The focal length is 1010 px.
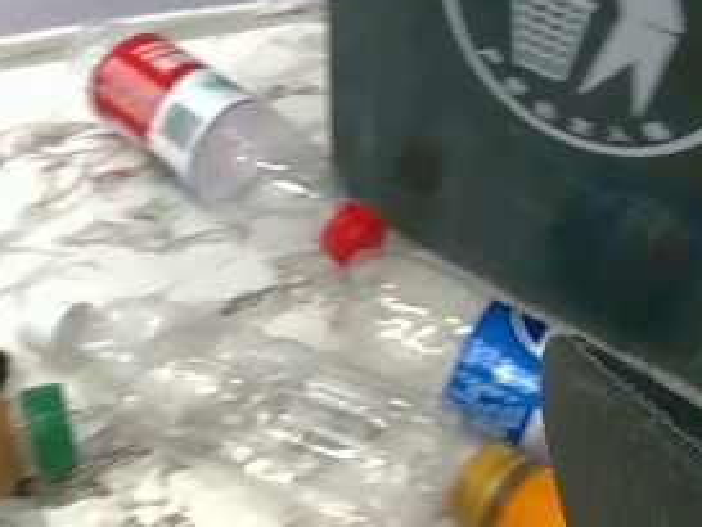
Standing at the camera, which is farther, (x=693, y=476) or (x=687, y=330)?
(x=687, y=330)

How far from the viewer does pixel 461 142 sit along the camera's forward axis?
0.480m

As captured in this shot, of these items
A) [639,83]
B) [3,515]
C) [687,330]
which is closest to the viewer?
[639,83]

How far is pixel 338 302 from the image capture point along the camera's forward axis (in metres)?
0.489

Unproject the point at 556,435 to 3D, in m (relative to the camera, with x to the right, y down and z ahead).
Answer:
(0.029, 0.024, 0.144)

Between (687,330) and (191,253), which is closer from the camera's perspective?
(687,330)

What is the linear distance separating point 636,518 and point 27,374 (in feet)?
1.389

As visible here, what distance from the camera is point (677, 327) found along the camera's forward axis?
487mm

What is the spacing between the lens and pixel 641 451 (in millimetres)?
112

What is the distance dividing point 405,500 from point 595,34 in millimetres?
207

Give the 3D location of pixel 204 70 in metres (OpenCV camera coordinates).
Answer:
(-0.083, -0.109, 0.564)

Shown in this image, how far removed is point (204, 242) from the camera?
0.557m

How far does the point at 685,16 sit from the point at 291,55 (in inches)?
14.05

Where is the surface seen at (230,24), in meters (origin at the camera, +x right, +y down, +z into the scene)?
(-0.086, -0.170, 0.708)

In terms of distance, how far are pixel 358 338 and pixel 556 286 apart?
11.0 cm

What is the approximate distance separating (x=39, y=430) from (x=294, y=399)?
0.375 feet

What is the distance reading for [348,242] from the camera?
51.1 centimetres

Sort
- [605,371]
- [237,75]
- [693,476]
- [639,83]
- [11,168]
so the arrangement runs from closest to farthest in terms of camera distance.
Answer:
1. [693,476]
2. [605,371]
3. [639,83]
4. [11,168]
5. [237,75]

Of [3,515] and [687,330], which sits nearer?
[3,515]

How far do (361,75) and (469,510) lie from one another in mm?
211

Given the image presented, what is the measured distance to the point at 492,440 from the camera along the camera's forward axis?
457 millimetres

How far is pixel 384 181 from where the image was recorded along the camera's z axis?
539 millimetres

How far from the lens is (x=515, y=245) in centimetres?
51.0
